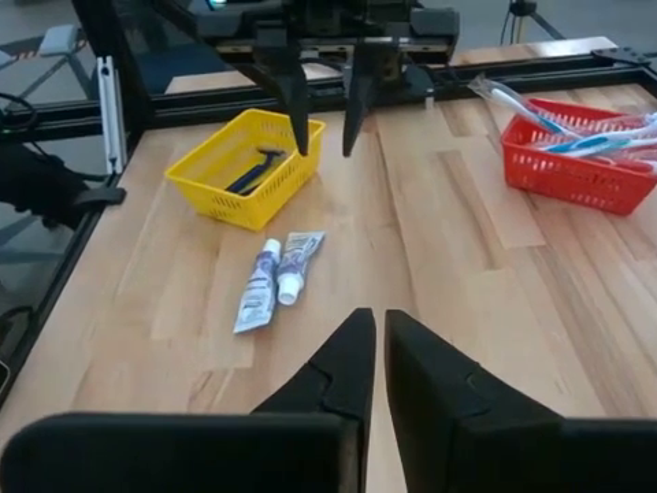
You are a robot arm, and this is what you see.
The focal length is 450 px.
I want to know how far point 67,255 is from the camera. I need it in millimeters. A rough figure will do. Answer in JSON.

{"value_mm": 469}

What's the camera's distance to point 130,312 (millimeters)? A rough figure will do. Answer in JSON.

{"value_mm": 404}

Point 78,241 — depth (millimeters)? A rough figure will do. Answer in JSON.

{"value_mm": 483}

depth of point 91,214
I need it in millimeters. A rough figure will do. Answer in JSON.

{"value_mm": 518}

